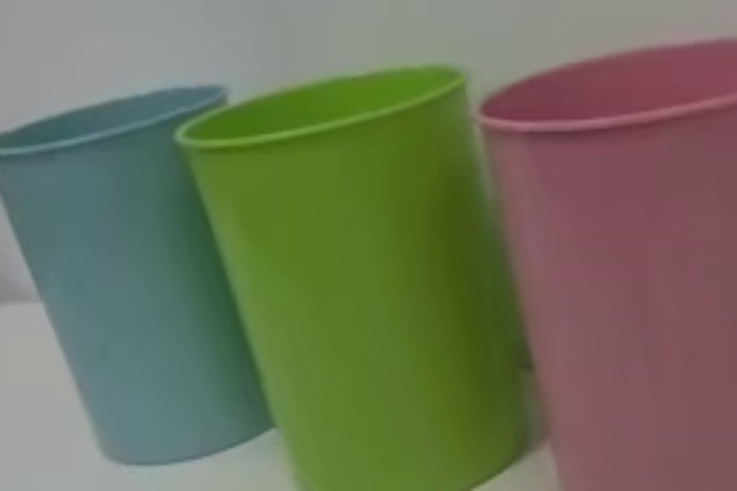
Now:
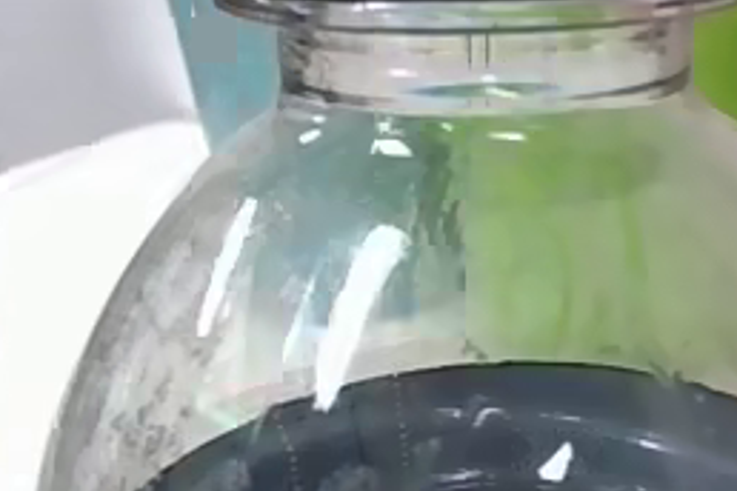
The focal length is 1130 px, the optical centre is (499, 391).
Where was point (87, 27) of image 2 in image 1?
out of view
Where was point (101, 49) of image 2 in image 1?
out of view
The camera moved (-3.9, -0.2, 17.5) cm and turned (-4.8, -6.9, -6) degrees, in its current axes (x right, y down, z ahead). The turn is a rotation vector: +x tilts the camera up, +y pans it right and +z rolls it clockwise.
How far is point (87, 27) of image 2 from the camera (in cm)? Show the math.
Same point in image 1: out of view, so can't triangulate
Estimated depth: about 107.6 cm
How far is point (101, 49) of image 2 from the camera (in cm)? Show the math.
Same point in image 1: out of view, so can't triangulate
Estimated depth: about 107.3 cm
